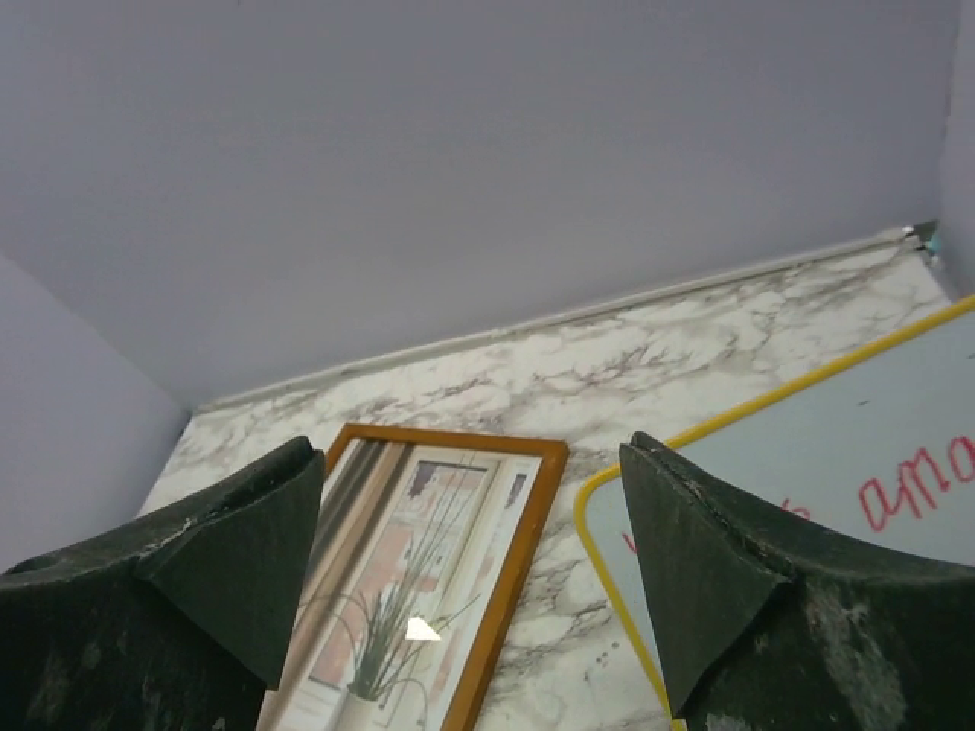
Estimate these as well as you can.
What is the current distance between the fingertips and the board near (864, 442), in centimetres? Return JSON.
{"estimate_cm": 28.1}
